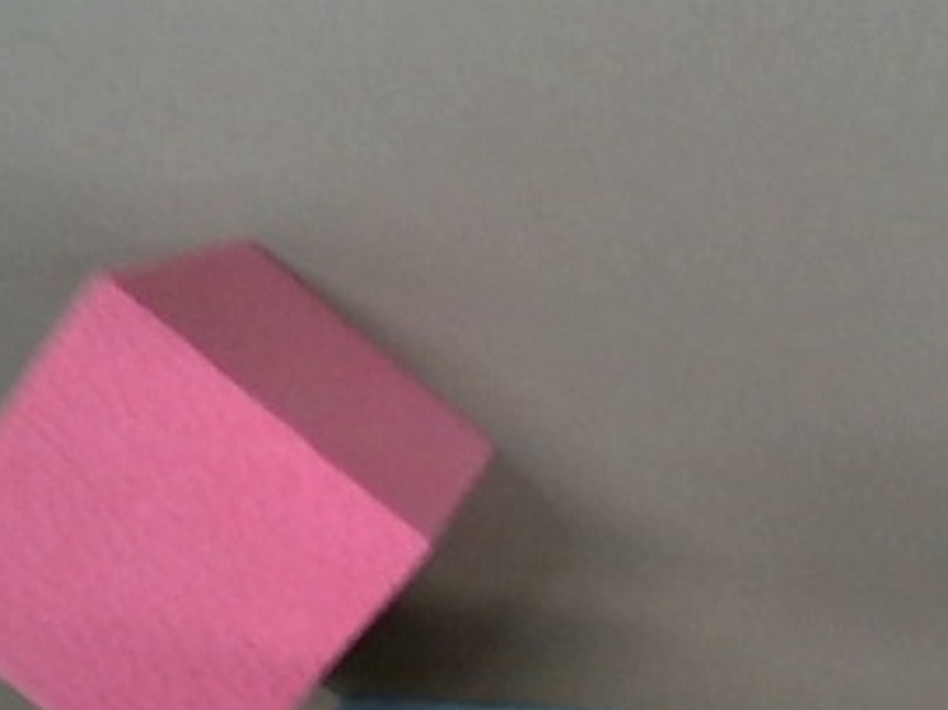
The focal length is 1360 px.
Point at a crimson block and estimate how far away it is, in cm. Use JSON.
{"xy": [180, 529], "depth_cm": 19.1}
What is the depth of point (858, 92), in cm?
22.7
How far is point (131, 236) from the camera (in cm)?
24.4
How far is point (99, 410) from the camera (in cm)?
18.8
